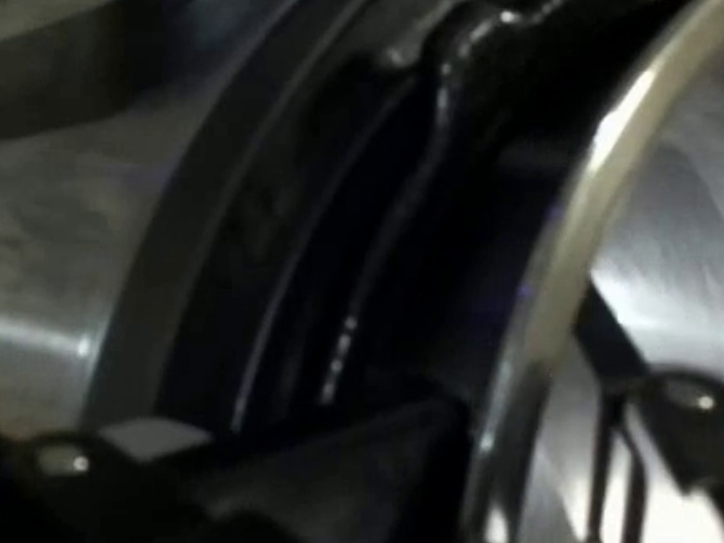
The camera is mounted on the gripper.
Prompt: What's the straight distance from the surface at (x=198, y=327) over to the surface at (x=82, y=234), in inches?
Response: 1.3 in

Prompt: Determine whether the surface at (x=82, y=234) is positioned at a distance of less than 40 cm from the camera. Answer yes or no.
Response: yes

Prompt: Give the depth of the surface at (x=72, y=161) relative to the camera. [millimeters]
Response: 187 mm

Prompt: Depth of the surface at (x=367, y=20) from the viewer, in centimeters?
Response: 16.1 cm

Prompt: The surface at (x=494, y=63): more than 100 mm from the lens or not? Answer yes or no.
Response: yes

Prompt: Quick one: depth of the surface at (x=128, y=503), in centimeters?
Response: 10.8 cm

